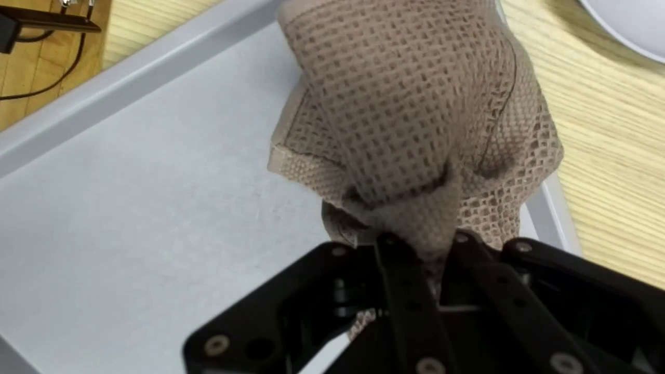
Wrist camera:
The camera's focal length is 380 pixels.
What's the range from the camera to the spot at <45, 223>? 24.7 cm.
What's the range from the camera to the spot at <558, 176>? 26.5 cm.
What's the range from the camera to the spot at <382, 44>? 13.0 cm.
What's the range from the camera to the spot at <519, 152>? 14.9 cm.
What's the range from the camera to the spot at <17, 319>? 26.9 cm.
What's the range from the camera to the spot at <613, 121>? 25.4 cm.
